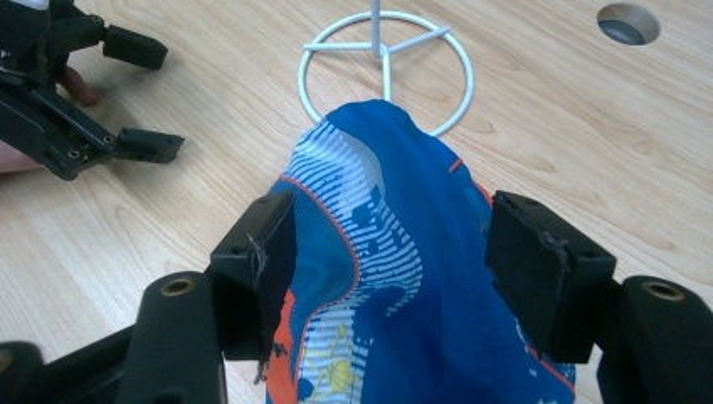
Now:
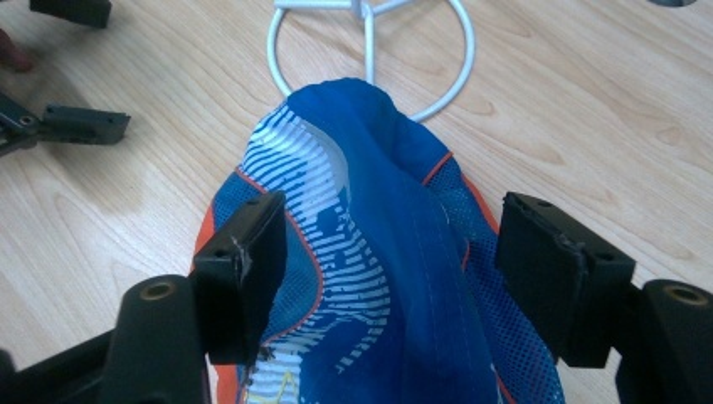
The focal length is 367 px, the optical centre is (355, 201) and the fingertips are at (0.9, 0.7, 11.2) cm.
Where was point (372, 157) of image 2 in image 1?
[402, 159]
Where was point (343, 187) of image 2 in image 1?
[375, 186]
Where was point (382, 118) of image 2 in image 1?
[406, 129]
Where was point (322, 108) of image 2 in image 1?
[358, 121]
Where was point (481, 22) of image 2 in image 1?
[478, 59]
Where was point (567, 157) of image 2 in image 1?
[558, 166]
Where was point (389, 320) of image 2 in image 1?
[421, 289]
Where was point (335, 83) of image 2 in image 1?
[365, 103]
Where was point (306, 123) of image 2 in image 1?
[344, 134]
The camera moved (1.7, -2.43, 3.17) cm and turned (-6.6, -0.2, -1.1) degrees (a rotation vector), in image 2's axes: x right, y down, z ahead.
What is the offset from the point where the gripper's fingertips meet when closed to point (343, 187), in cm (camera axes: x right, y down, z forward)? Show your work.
In image 1: (375, 186)
Lens distortion: small
Corrected for the turn = (375, 186) rotated by (6.6, 0.2, 1.1) degrees = (377, 144)
Parallax in y = 144 - 187 = -43 px
Pixels from centre = 144 - 201 = -57 px
Depth = (focal length · move down - pixels from centre · move ahead) / parallax = (367 · (-2.43) - (-57) · 3.17) / (-43) = (-891.81 - (-180.69)) / (-43) = -711.12 / (-43) = 16.5 cm
Right of the camera = (x - centre x) · depth / focal length = (343 - 355) · 16.5 / 367 = -0.5 cm
Down from the camera = (y - centre y) · depth / focal length = (187 - 201) · 16.5 / 367 = -0.6 cm
From the fingertips = (right, down, depth) - fingertips = (-0.5, -0.6, 16.5) - (0.9, 0.7, 11.2) = (-1.4, -1.3, 5.3) cm
Between the fingers? no
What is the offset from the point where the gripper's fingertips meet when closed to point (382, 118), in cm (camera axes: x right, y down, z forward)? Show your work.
In image 1: (406, 129)
Lens distortion: small
Corrected for the turn = (406, 129) rotated by (6.6, 0.2, 1.1) degrees = (411, 85)
Parallax in y = 85 - 118 = -33 px
Pixels from centre = 85 - 201 = -116 px
Depth = (focal length · move down - pixels from centre · move ahead) / parallax = (367 · (-2.43) - (-116) · 3.17) / (-33) = (-891.81 - (-367.72)) / (-33) = -524.09 / (-33) = 15.9 cm
Right of the camera = (x - centre x) · depth / focal length = (382 - 355) · 15.9 / 367 = 1.2 cm
Down from the camera = (y - centre y) · depth / focal length = (118 - 201) · 15.9 / 367 = -3.6 cm
From the fingertips = (right, down, depth) - fingertips = (1.2, -3.6, 15.9) - (0.9, 0.7, 11.2) = (0.3, -4.3, 4.7) cm
Between the fingers? no
